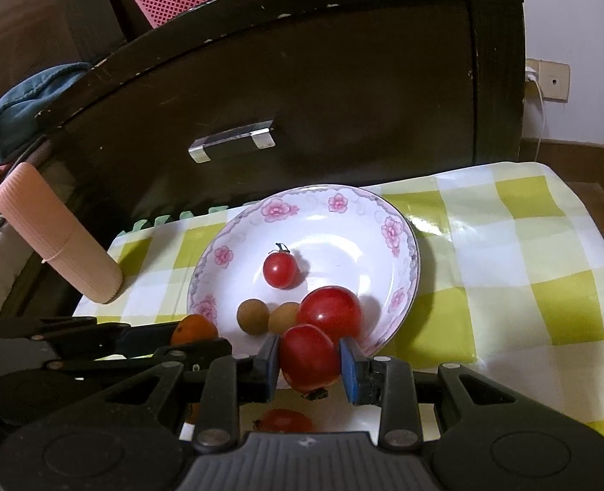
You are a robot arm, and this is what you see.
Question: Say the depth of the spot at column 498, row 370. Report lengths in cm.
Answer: It's about 16.5 centimetres away.

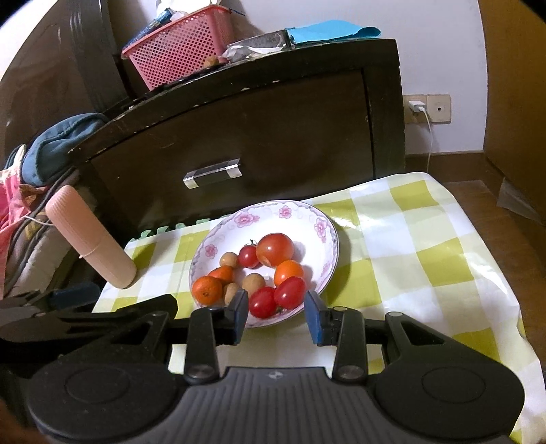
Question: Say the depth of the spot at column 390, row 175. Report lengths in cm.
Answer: It's about 33.9 centimetres away.

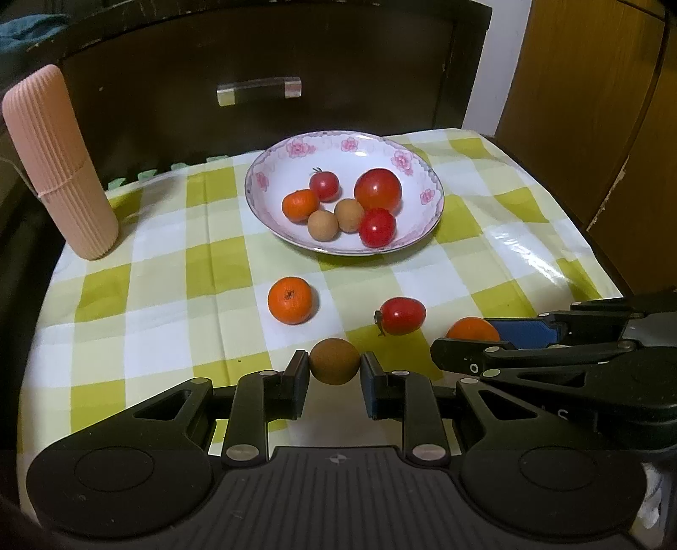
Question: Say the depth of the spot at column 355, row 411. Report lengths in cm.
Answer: It's about 19.7 centimetres away.

